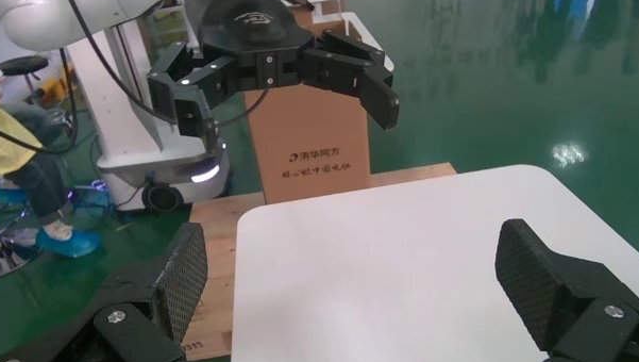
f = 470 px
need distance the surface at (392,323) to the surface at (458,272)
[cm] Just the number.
14.4

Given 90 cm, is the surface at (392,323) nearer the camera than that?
yes

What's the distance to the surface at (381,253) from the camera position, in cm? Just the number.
71.4

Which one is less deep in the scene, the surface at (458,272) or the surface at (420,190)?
surface at (458,272)

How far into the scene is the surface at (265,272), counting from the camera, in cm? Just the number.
69.1

